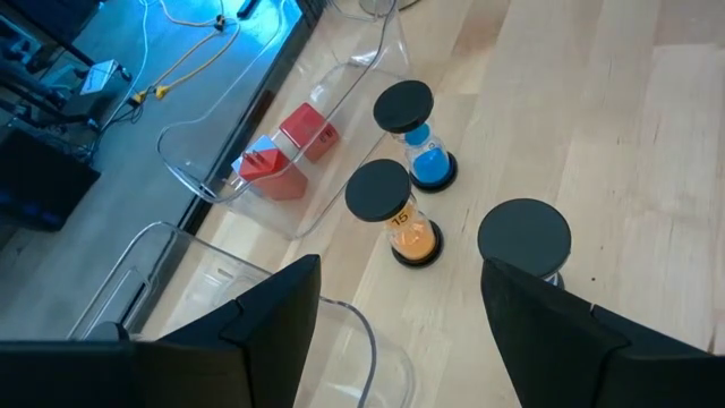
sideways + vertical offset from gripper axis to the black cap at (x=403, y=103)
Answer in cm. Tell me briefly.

Shift 1.8 cm to the right and 3.5 cm up.

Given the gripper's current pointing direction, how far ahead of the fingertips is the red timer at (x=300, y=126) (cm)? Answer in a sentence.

The gripper's remaining advance to be level with the red timer at (x=300, y=126) is 33.1 cm.

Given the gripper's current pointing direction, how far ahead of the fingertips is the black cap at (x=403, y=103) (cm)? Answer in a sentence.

The gripper's remaining advance to be level with the black cap at (x=403, y=103) is 19.1 cm.

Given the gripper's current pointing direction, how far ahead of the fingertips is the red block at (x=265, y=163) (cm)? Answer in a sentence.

The gripper's remaining advance to be level with the red block at (x=265, y=163) is 27.0 cm.

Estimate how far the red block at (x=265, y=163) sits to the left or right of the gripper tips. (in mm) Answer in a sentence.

The lateral move that lines the hand up with the red block at (x=265, y=163) is 113 mm to the left.

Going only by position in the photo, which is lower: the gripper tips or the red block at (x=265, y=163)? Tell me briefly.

In the photo, the gripper tips appear lower than the red block at (x=265, y=163).

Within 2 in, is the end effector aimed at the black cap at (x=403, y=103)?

Yep

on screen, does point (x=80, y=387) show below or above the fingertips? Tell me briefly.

Point (x=80, y=387) appears below the fingertips in the picture.

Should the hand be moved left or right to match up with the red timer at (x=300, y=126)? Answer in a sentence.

Horizontally, the red timer at (x=300, y=126) is offset from the gripper to the left.

